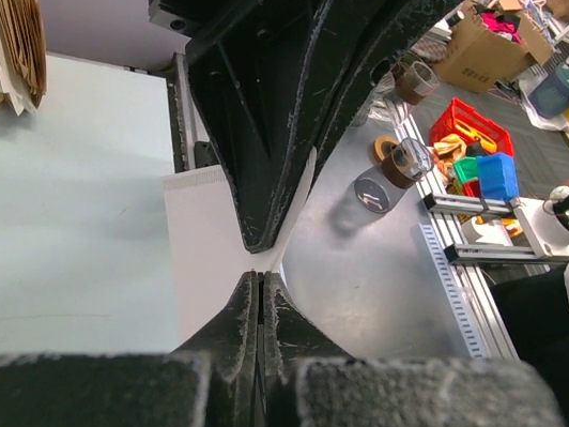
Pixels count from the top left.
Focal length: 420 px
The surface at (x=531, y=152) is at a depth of 332.5 centimetres.
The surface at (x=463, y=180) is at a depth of 212.5 centimetres.
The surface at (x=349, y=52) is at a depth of 13.8 centimetres.
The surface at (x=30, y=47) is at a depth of 52.8 centimetres.
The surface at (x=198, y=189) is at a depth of 19.5 centimetres.
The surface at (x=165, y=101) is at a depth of 71.8 centimetres.
